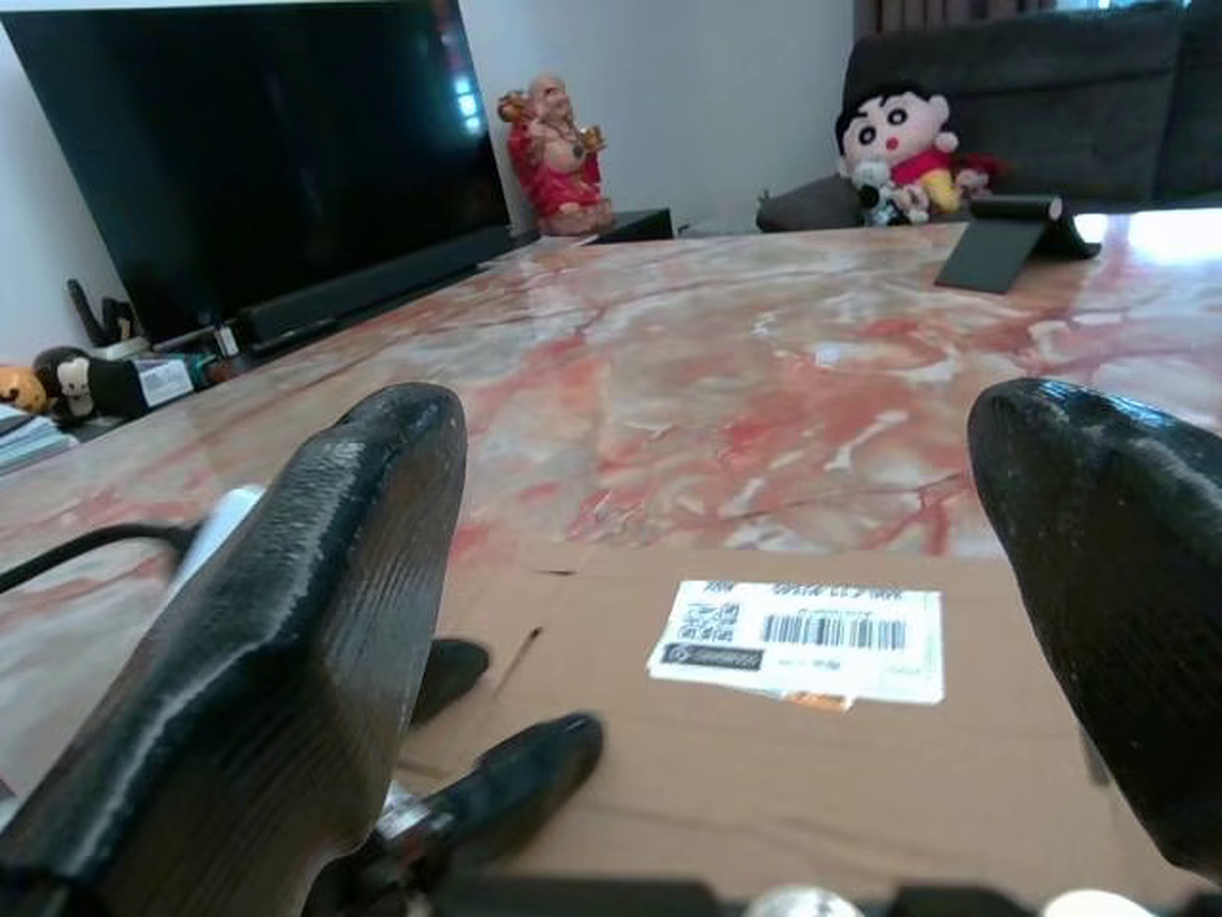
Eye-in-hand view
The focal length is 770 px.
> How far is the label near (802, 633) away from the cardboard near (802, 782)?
About 6.6 centimeters.
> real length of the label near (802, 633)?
About 10.0 centimeters.
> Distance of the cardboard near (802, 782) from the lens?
About 22.2 centimeters.
